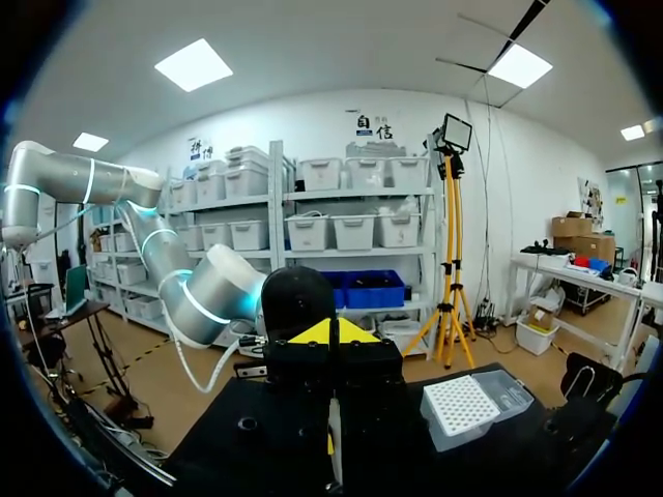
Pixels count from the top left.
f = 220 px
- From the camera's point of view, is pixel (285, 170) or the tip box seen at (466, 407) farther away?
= pixel (285, 170)
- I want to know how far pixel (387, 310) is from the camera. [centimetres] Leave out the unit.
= 145.8
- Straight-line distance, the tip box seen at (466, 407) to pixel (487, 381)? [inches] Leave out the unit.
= 5.5
